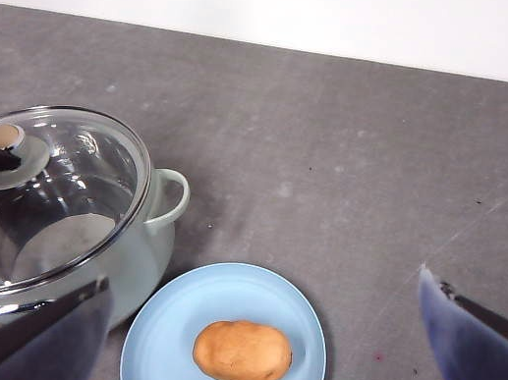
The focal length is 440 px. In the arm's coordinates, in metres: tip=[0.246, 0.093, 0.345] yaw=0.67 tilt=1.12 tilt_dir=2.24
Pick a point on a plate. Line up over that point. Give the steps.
Plate: at (174, 343)
Where the gripper would land: below the picture
Error right in the picture ≈ -0.091 m
Error up in the picture ≈ 0.137 m
Picture right, in the arm's axes = (cos(yaw), sin(yaw)) = (cos(0.67), sin(0.67)) = (0.784, 0.621)
Picture up, in the arm's axes = (-sin(yaw), cos(yaw)) = (-0.621, 0.784)
Move = error right × picture right + error up × picture up = -0.091 × (0.784, 0.621) + 0.137 × (-0.621, 0.784) = (-0.156, 0.051) m
New position = tip + move = (0.246, 0.093) + (-0.156, 0.051) = (0.090, 0.144) m
Length of the move = √((-0.156)² + 0.051²) = 0.164 m
Already lined up (within 0.02 m)? 0.164 ≥ 0.02, so no
